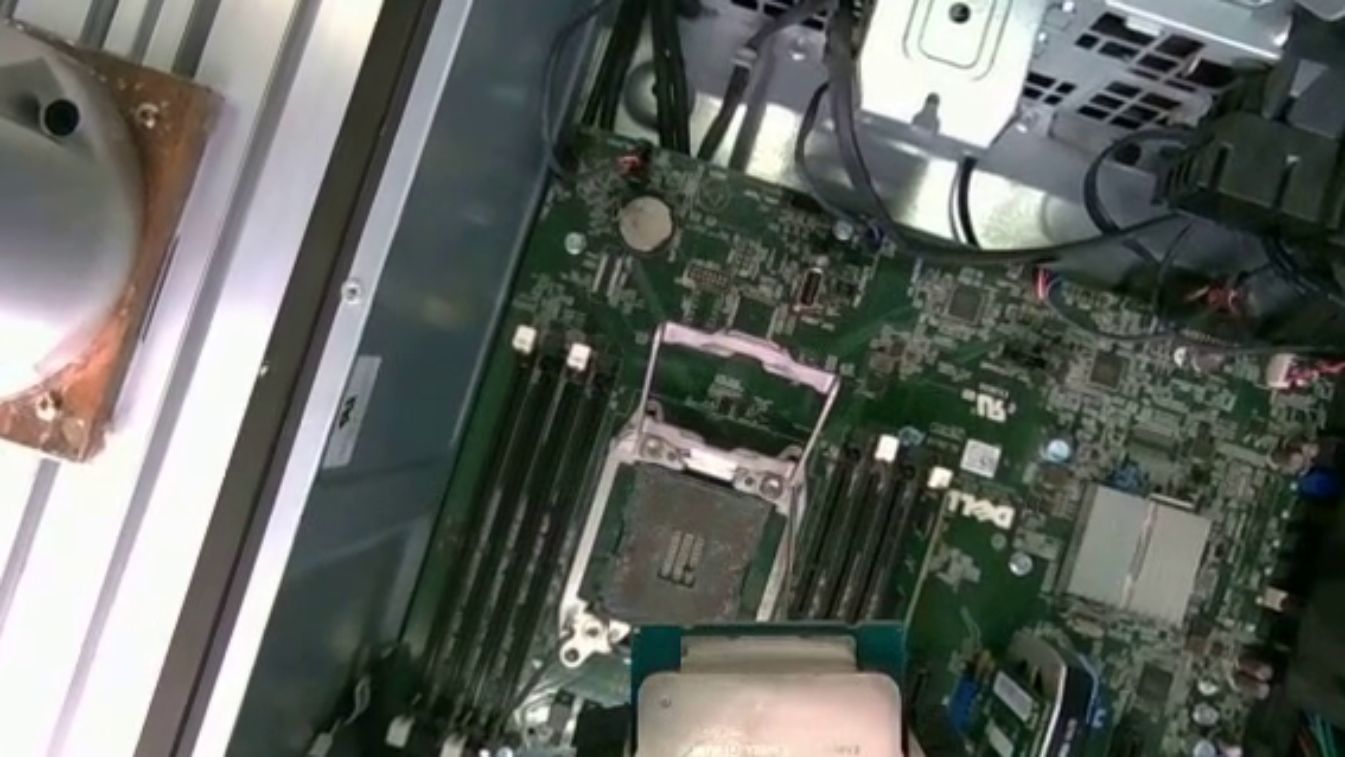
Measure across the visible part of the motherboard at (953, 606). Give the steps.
True size: about 30.7 cm
Endpoints: (461, 459), (1261, 699)
Size in pixels = sqrt((1261 - 461)^2 + (699 - 459)^2) = 835 px
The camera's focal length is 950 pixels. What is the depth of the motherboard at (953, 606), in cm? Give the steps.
Distance = focal length * true size / size in pixels = 950 * 30.7 / 835 = 34.9 cm
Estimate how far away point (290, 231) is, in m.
0.376
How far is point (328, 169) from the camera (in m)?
0.203
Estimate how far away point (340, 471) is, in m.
0.246
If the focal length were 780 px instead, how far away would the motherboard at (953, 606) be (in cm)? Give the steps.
Distance = focal length * true size / size in pixels = 780 * 30.7 / 835 = 28.7 cm
